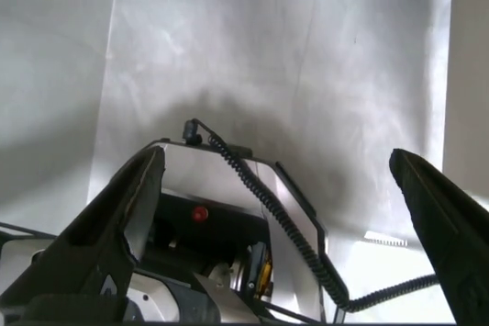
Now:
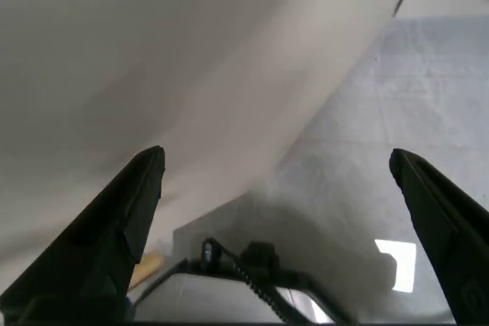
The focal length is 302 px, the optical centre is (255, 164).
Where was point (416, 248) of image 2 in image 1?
hidden
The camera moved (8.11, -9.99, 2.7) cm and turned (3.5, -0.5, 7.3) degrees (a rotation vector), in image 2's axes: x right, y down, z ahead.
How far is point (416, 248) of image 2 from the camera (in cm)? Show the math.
Same point in image 1: hidden, so can't triangulate
Depth ≈ 67.1 cm
